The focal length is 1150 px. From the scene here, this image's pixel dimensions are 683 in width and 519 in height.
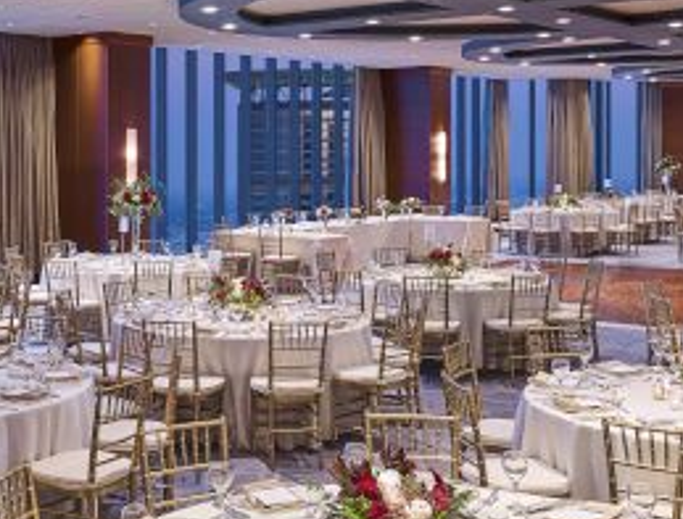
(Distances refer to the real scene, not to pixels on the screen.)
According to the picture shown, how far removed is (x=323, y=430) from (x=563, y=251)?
47.8 ft

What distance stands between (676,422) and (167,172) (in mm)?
12682

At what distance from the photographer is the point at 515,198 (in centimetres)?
2881

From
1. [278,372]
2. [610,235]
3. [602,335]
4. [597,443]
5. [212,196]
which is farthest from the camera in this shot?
[610,235]

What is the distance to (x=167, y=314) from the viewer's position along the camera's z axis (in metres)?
8.92

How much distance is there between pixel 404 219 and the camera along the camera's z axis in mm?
19809

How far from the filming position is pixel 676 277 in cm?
1946

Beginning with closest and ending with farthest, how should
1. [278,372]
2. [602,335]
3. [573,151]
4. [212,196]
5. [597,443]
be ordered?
[597,443]
[278,372]
[602,335]
[212,196]
[573,151]

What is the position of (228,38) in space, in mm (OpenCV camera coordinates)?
(-1612, -3157, 16317)

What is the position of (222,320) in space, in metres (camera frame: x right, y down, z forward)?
(-0.90, 0.46, 8.73)

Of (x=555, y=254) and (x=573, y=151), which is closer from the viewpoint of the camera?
(x=555, y=254)

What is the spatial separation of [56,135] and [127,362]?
7.58m

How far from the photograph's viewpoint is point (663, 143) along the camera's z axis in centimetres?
2982

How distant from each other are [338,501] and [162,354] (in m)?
5.24

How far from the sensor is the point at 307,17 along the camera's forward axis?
13.7m

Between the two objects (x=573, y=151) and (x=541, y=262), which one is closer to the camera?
(x=541, y=262)

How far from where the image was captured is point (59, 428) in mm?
6054

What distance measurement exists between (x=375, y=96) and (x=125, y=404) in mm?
16386

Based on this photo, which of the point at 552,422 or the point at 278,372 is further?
the point at 278,372

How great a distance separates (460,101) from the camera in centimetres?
2722

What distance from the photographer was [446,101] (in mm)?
23016

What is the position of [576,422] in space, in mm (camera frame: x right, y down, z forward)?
(1084, 768, 5747)

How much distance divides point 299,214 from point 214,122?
2.18m
